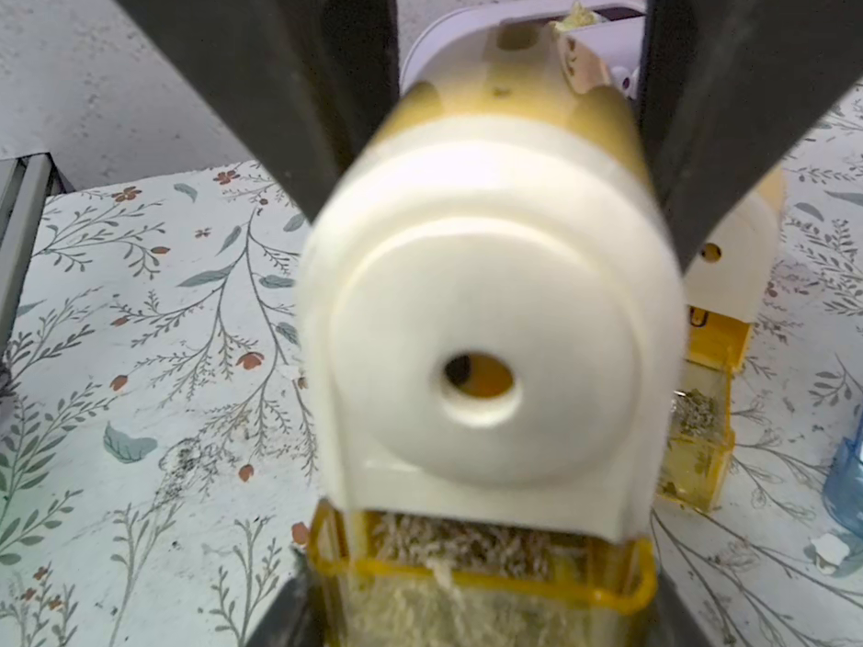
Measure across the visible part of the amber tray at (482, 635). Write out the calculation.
Real size ≈ 4.7 cm
Opposite edges: (320, 598), (644, 634)
Size in the image = √((644 - 320)² + (634 - 598)²) = 326 px
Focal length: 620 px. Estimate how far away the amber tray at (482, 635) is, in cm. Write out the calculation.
Distance = focal length × real size / size in the image = 620 × 4.7 / 326 = 8.9 cm
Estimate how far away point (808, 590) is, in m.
0.206
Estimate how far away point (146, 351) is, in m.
0.294
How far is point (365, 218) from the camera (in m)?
0.064
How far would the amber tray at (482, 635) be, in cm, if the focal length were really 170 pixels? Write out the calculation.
Distance = focal length × real size / size in the image = 170 × 4.7 / 326 = 2.5 cm
